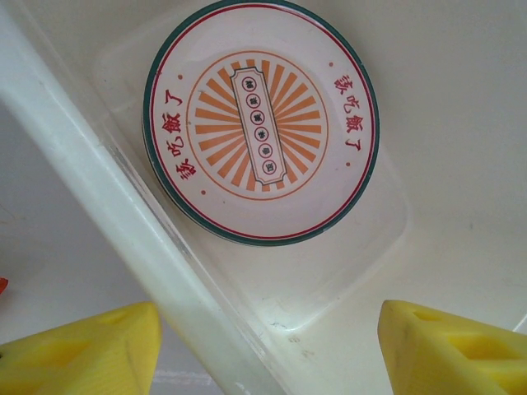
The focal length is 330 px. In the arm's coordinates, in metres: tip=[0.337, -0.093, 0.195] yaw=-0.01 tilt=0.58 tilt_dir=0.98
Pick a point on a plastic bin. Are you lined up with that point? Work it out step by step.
Plastic bin: pixel (99, 206)
Where the gripper would land: (195, 246)
Gap right in the picture ≈ -0.044 m
Gap up in the picture ≈ 0.034 m
Picture right, in the arm's axes = (cos(yaw), sin(yaw)) = (cos(-0.01), sin(-0.01)) = (1.000, -0.010)
Picture up, in the arm's axes = (-sin(yaw), cos(yaw)) = (0.010, 1.000)
Move = gap right × picture right + gap up × picture up = -0.044 × (1.000, -0.010) + 0.034 × (0.010, 1.000) = (-0.044, 0.034) m
Goal = tip + move = (0.337, -0.093) + (-0.044, 0.034) = (0.293, -0.059) m
Distance to move = √((-0.044)² + 0.034²) = 0.056 m
Lined up (within 0.02 m)? 0.056 ≥ 0.02, so no
